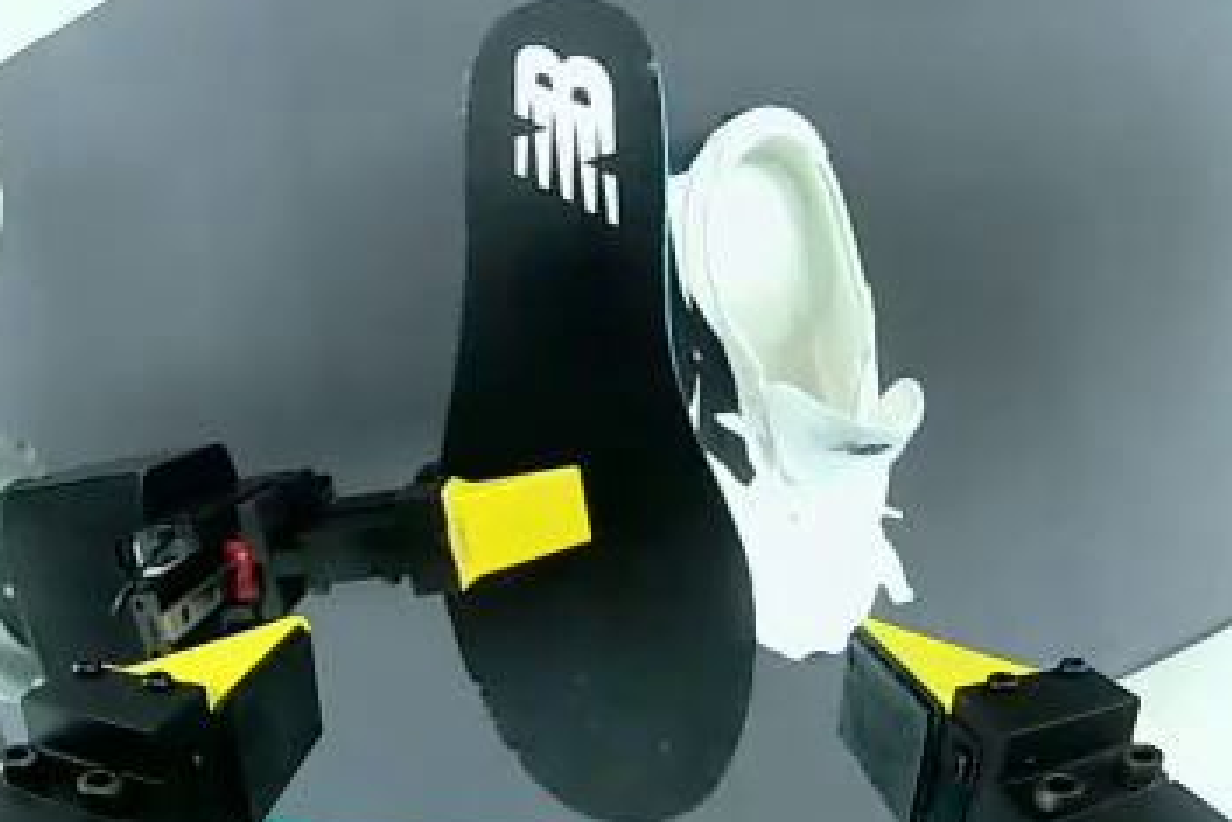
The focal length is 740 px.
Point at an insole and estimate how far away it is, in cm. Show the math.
Pixel: (610, 652)
Endpoints: (445, 438), (680, 397)
Size in the image = sqrt((680 - 445)^2 + (438 - 397)^2) = 239 px
True size: about 6.6 cm
Distance from the camera = focal length * true size / size in the image = 740 * 6.6 / 239 = 20.4 cm
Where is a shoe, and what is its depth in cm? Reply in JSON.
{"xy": [796, 421], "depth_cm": 28.1}
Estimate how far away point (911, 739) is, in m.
0.07
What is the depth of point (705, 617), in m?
0.20
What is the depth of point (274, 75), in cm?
45.9
